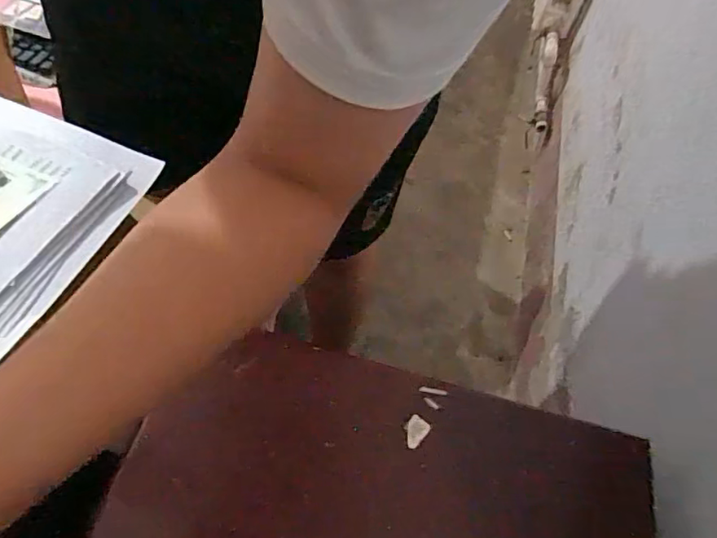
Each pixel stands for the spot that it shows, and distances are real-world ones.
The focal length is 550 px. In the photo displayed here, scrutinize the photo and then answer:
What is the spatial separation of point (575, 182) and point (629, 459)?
2.608 feet

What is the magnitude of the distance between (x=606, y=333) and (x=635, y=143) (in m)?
0.329

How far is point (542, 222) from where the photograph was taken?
1434 mm

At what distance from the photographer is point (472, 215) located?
5.382ft

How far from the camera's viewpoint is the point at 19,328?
0.437 meters

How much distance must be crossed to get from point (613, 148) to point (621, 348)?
40.5 cm

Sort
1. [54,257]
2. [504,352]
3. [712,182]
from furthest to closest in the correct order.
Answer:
[504,352] > [712,182] > [54,257]

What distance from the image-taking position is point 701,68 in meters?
0.842

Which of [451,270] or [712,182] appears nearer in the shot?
[712,182]

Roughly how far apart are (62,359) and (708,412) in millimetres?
646

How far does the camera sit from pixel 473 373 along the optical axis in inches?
53.34

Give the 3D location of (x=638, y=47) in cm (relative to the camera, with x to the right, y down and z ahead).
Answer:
(51.5, -40.7, 107.8)

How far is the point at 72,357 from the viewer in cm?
23.1

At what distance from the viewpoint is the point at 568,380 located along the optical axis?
3.084 ft

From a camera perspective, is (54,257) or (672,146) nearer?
(54,257)

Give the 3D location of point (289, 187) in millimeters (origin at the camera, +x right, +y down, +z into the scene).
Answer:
(-36, -41, 283)

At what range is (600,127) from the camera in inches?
45.36

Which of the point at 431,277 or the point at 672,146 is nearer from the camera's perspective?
the point at 672,146

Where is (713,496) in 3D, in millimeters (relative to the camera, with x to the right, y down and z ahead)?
(380, 248, 608)

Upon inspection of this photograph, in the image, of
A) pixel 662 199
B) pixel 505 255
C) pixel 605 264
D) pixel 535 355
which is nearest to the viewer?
pixel 662 199

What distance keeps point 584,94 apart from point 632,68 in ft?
0.881

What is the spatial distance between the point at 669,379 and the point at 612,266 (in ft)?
0.751

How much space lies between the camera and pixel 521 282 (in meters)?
1.392
